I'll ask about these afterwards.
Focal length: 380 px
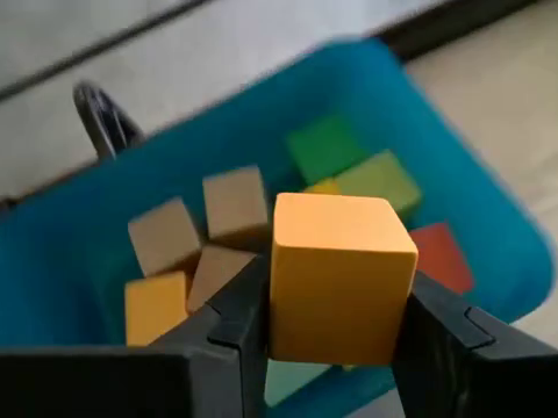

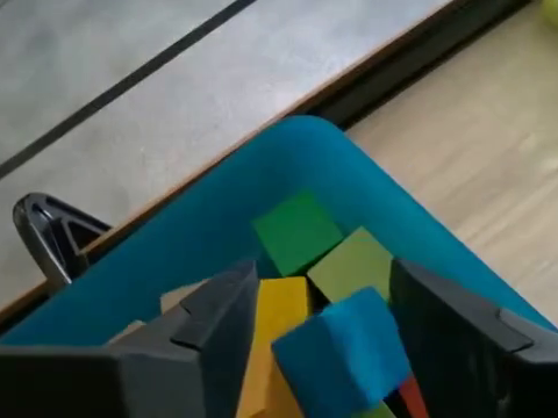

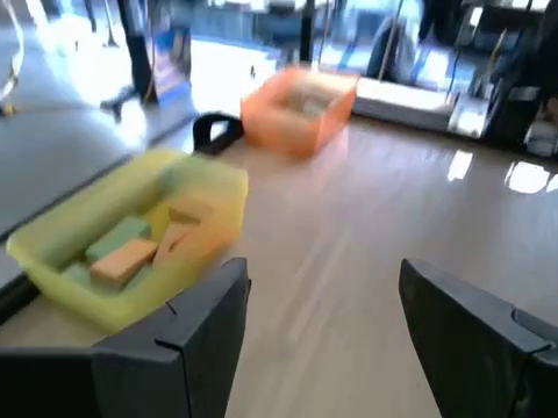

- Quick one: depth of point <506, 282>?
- Maybe 35.9 centimetres.
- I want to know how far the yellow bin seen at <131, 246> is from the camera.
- Around 35.4 centimetres.
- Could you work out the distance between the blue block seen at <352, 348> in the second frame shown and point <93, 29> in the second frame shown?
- I'd say 200.7 centimetres.
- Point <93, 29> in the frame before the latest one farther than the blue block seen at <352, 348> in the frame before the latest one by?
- Point <93, 29> in the frame before the latest one is farther by 159.3 centimetres.
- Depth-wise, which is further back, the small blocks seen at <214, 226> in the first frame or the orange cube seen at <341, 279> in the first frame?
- The small blocks is deeper.
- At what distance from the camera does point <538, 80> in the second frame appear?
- That's 19.4 centimetres.
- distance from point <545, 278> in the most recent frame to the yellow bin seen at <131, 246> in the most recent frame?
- The distance is about 40.3 centimetres.
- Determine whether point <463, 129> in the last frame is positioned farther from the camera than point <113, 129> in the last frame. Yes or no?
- No
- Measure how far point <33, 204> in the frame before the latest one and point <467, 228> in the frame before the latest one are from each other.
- The distance is about 22.1 centimetres.
